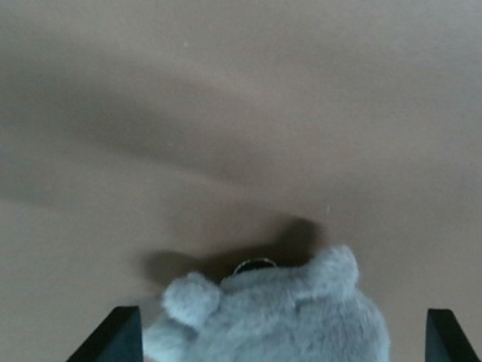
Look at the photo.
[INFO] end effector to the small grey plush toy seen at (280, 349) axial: 4 centimetres
